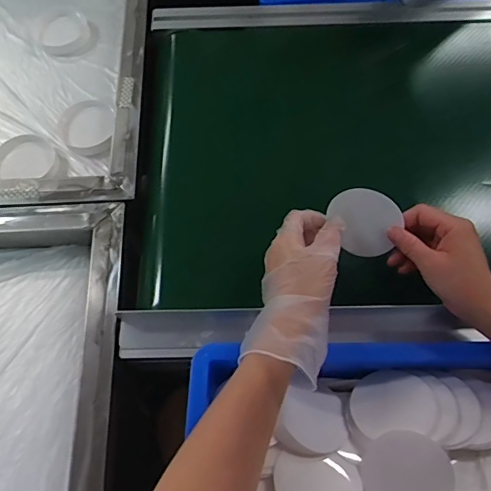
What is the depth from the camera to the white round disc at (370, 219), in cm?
42.9
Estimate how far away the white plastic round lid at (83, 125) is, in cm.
58.5
